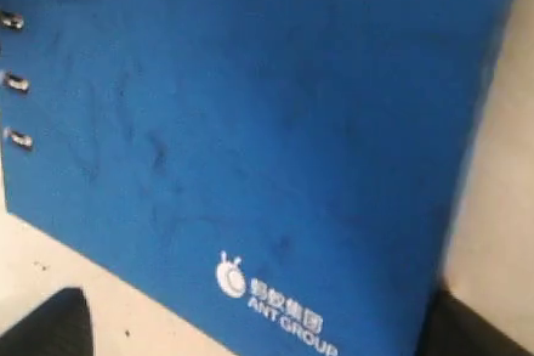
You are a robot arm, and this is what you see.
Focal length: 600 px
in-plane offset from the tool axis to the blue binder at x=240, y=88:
0 cm left, then 5 cm up
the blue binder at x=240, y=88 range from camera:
12 cm
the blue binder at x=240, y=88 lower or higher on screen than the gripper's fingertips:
higher
